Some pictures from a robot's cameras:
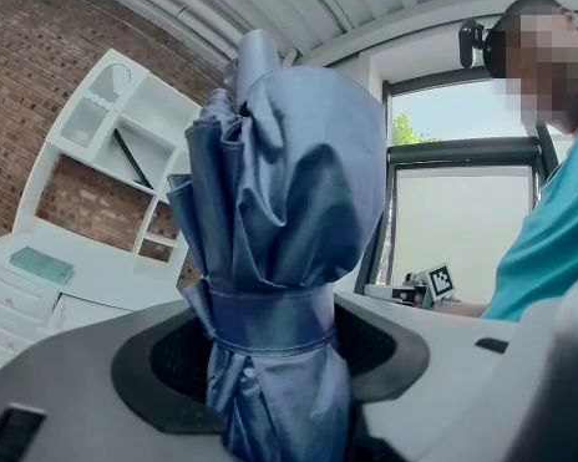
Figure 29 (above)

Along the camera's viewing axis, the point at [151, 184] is 106.8 cm out.
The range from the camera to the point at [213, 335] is 8.7 cm.
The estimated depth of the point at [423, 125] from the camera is 101.0 cm.
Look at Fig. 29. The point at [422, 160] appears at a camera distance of 95.1 cm.
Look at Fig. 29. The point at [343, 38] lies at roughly 105.9 cm from the camera.
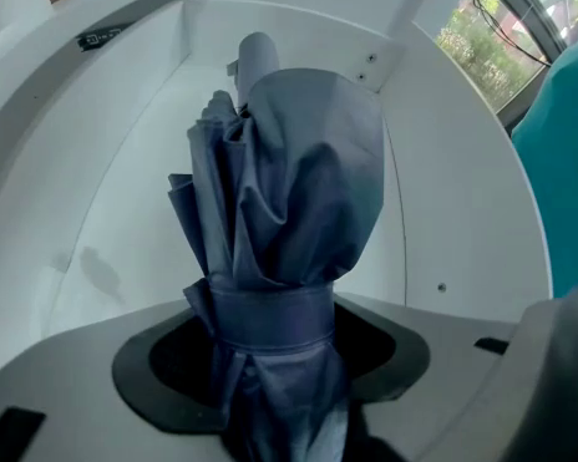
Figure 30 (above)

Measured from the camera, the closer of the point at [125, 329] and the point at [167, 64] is the point at [125, 329].
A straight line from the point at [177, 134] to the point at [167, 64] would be 10.9 cm long.
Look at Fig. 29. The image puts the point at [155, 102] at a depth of 94.7 cm.
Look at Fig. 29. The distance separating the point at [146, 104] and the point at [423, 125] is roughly 192.1 cm.
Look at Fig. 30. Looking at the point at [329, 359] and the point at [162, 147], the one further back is the point at [162, 147].
